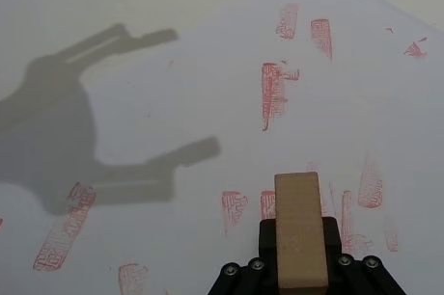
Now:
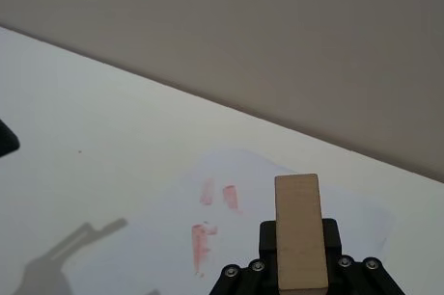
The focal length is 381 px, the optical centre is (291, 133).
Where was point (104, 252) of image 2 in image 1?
[140, 69]
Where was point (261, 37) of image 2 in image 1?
out of view
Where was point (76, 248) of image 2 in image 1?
[102, 55]
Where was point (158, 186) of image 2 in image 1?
out of view
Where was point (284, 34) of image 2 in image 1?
out of view
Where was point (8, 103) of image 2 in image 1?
out of view
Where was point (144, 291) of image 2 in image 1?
[191, 135]
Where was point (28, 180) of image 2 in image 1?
out of view
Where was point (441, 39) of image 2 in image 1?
out of view
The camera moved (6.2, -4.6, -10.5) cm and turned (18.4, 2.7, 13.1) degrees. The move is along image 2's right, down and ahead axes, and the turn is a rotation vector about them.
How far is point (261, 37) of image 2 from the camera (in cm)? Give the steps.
In image 1: out of view, so can't triangulate
Depth ≈ 41.6 cm
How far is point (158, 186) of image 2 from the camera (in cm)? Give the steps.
In image 1: out of view, so can't triangulate
Depth ≈ 37.9 cm
